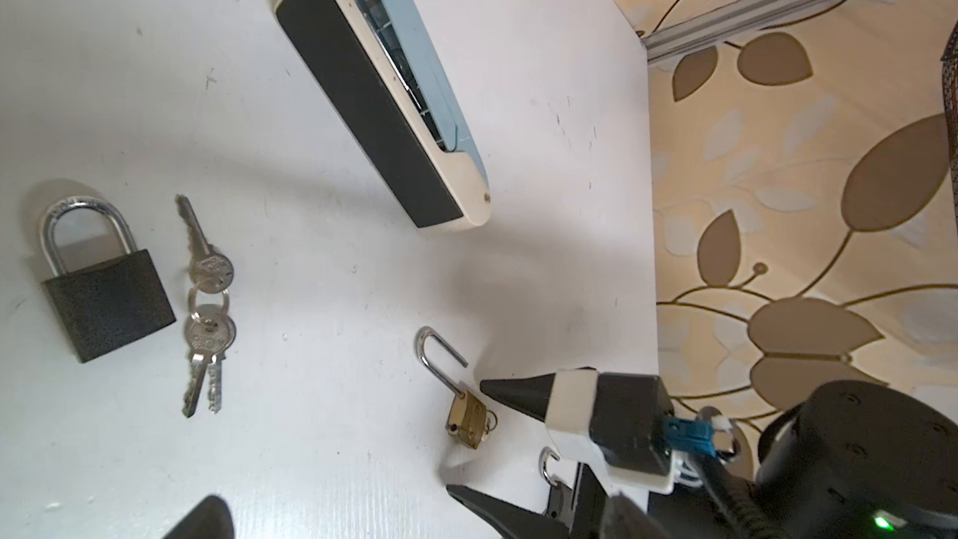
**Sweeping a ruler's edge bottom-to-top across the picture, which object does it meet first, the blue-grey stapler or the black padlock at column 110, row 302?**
The black padlock

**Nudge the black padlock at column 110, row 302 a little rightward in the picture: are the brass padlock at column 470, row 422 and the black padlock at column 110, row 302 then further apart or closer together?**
Closer together

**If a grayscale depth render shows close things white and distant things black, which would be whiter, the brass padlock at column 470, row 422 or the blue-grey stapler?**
The blue-grey stapler

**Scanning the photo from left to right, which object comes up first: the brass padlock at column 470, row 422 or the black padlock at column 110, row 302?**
The black padlock

